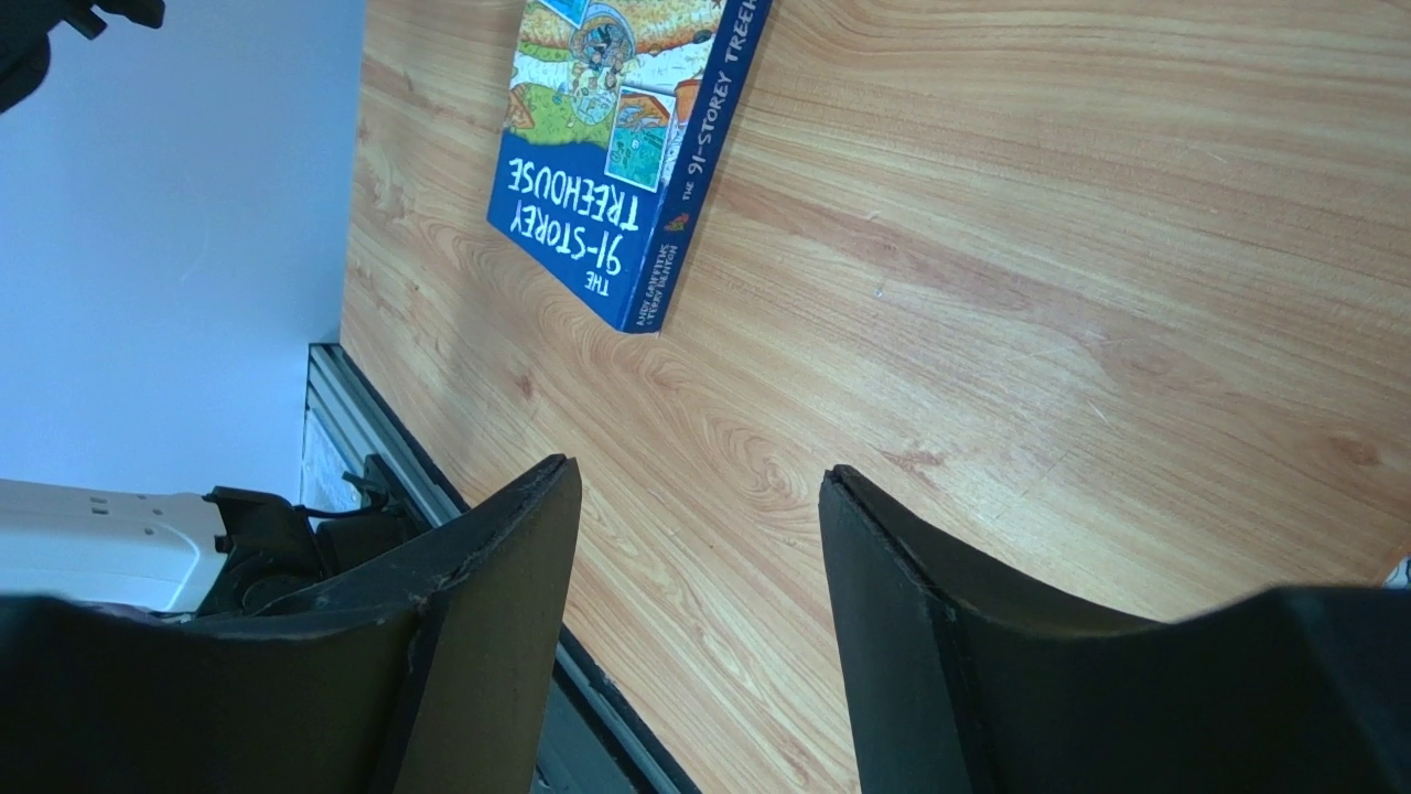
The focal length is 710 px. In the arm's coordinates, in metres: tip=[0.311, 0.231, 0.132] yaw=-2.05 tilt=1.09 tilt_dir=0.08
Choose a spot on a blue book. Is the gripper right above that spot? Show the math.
Blue book: at (629, 64)
Spot straight below the gripper: (958, 436)
Error right in the picture ~ -0.132 m
Error up in the picture ~ 0.154 m
Picture right, in the arm's axes = (cos(yaw), sin(yaw)) = (cos(-2.05), sin(-2.05)) = (-0.461, -0.887)
Picture up, in the arm's axes = (-sin(yaw), cos(yaw)) = (0.887, -0.461)
Move = error right * picture right + error up * picture up = -0.132 * (-0.461, -0.887) + 0.154 * (0.887, -0.461) = (0.197, 0.046) m
Target = tip + move = (0.311, 0.231) + (0.197, 0.046) = (0.508, 0.277) m
Distance to move = sqrt(0.197**2 + 0.046**2) = 0.202 m
Lined up (within 0.02 m)? 0.202 >= 0.02, so no
